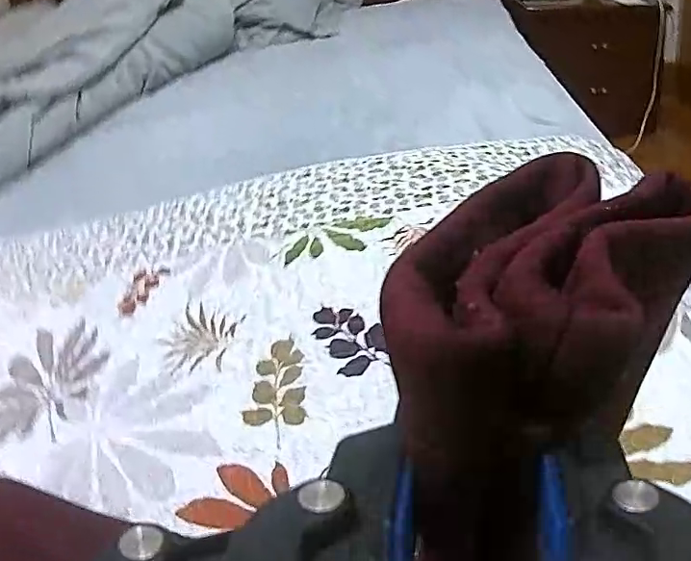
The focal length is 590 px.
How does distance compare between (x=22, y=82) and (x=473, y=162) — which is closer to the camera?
(x=473, y=162)

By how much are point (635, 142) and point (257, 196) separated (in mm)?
1478

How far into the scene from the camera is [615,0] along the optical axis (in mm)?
1560

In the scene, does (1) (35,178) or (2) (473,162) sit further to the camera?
(1) (35,178)

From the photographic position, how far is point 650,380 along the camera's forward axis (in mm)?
377

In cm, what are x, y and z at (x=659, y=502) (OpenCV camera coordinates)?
(4.4, 3.3, 7.4)

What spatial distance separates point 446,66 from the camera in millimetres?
1104

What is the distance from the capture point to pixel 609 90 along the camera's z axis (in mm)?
1653

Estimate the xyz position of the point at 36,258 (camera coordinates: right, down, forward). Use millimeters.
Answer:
(-464, -27, 796)

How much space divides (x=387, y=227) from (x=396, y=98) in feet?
1.438

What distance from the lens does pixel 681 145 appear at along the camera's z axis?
1702 mm

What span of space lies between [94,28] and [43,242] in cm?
61.7

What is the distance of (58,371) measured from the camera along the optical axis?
57.1cm

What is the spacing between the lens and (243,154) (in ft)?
3.009

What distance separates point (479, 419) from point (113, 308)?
619 mm

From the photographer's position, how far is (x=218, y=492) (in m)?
0.397

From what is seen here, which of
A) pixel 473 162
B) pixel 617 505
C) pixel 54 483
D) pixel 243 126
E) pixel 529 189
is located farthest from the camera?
pixel 243 126

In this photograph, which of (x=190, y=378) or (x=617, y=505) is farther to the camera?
(x=190, y=378)

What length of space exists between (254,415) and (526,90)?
0.756 metres

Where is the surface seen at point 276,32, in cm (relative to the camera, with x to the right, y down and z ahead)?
(-18.8, -59.5, 135.9)

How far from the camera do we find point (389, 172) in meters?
0.756

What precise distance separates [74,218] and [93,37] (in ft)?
1.784

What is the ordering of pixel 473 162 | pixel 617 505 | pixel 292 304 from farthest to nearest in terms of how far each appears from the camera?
pixel 473 162, pixel 292 304, pixel 617 505
